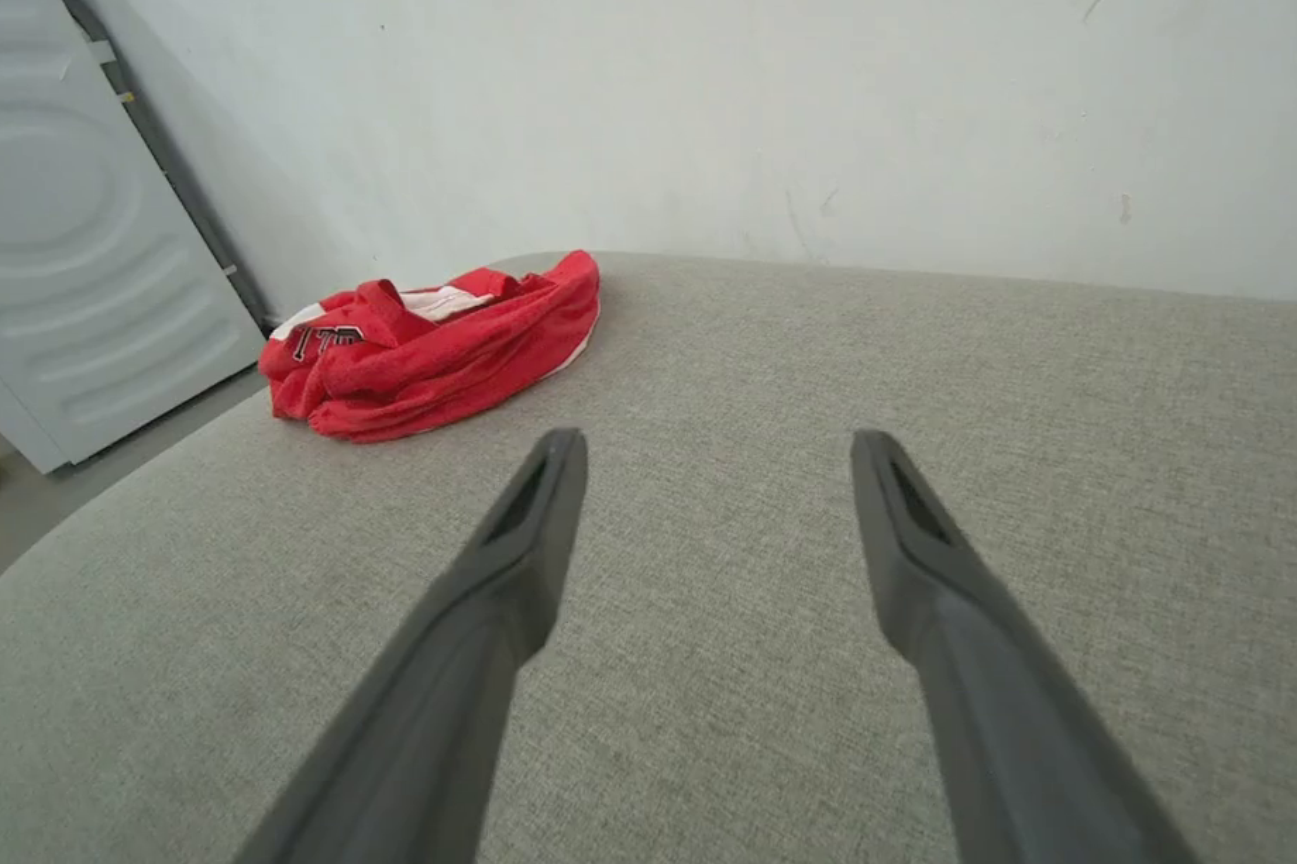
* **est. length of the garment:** 193 mm
